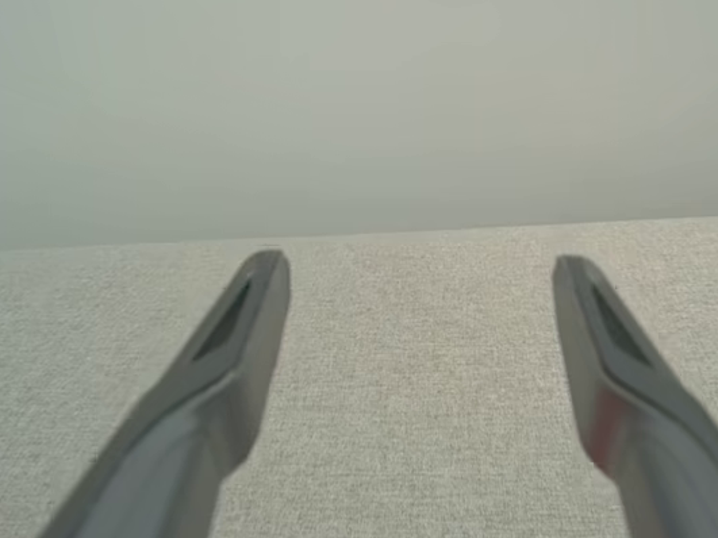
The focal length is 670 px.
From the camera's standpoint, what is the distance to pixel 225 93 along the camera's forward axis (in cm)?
66.2

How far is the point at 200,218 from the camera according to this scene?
0.752 meters

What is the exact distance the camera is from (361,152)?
66.7cm

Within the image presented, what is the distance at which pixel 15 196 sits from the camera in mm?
790

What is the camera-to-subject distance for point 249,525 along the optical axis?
267 mm

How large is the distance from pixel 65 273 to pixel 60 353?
0.111m

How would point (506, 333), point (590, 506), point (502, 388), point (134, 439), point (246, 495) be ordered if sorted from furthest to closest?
point (506, 333)
point (502, 388)
point (246, 495)
point (590, 506)
point (134, 439)

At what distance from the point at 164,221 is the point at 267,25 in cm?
26.6

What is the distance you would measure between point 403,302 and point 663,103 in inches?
14.20

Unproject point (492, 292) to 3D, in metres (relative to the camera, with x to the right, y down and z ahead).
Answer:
(0.078, 0.014, 0.388)

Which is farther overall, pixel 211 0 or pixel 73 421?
pixel 211 0

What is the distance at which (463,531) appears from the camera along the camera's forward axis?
9.99 inches

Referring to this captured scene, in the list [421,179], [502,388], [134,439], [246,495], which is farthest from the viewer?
[421,179]

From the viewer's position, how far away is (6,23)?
26.38 inches

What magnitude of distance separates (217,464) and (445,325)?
290 mm

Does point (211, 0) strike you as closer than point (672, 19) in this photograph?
No

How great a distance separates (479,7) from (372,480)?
44.2 centimetres

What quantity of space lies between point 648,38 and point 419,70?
0.674 ft

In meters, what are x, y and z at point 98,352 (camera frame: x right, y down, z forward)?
(-0.143, 0.045, 0.377)

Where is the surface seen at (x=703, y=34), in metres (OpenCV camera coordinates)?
(0.299, -0.203, 0.543)

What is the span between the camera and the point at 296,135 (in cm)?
67.2

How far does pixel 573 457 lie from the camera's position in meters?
0.276

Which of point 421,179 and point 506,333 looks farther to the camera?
point 421,179
